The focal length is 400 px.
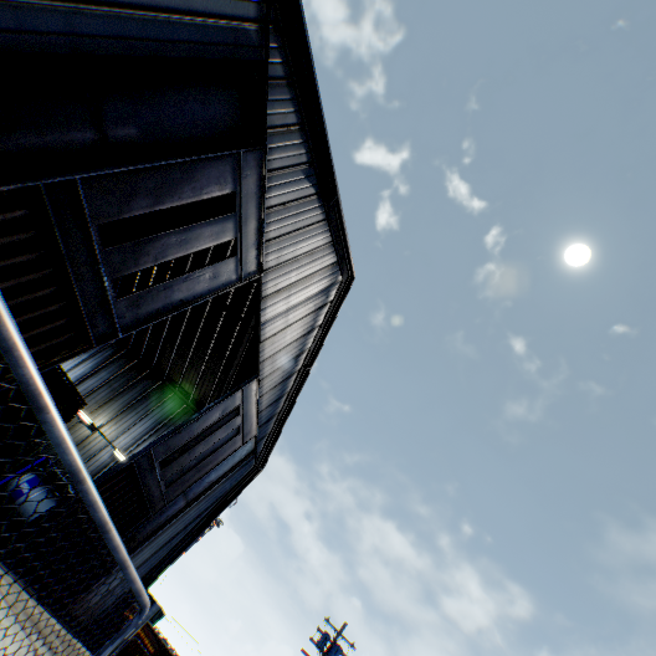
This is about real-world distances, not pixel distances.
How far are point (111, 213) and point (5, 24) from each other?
11.9 feet

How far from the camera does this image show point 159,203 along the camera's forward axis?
35.1ft

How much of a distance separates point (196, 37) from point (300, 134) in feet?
14.6

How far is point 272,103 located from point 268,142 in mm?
1064

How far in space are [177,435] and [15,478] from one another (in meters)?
11.0

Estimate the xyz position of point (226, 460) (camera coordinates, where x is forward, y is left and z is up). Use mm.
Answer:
(20937, 5335, -6957)

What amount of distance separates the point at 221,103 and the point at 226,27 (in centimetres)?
182

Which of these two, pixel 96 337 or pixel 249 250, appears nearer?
pixel 96 337

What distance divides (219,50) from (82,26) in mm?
3117

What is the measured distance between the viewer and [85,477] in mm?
1849

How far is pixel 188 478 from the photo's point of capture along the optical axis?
61.1 feet

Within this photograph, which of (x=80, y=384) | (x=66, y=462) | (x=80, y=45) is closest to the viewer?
(x=66, y=462)

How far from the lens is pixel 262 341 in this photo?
17.9 meters

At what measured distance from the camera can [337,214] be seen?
17.2m

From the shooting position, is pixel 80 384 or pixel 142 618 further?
pixel 80 384

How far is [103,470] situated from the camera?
964 inches

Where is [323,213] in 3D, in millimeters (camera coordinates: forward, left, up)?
(16632, 206, 4735)

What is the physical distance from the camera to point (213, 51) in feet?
32.7

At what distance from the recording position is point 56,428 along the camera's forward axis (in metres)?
1.60

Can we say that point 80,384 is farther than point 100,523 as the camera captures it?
Yes

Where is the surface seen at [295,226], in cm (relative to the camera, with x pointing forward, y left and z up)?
(1566, 130, 392)

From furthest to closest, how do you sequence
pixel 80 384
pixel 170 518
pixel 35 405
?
pixel 80 384
pixel 170 518
pixel 35 405

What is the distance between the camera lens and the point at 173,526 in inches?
792
